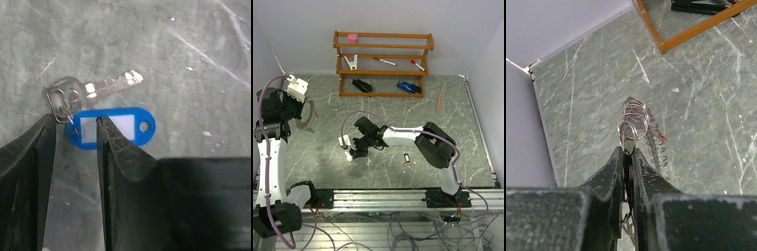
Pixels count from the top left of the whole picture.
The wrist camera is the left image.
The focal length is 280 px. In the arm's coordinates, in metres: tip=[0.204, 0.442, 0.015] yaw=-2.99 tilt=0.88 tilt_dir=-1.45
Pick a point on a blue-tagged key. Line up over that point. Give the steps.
Blue-tagged key: at (127, 121)
Going straight down, the gripper lands at: (80, 116)
Error right in the image ≈ 0.026 m
Error up in the image ≈ -0.003 m
Image right, in the arm's axes = (cos(yaw), sin(yaw)) = (cos(-2.99), sin(-2.99)) = (-0.989, -0.151)
Image up, in the arm's axes = (-sin(yaw), cos(yaw)) = (0.151, -0.989)
Move = error right × image right + error up × image up = 0.026 × (-0.989, -0.151) + (-0.003) × (0.151, -0.989) = (-0.026, -0.001) m
Goal = tip + move = (0.204, 0.442) + (-0.026, -0.001) = (0.178, 0.441) m
Length of the move = √((-0.026)² + (-0.001)²) = 0.026 m
Lined up before the move (within 0.02 m)? 0.026 ≥ 0.02, so no
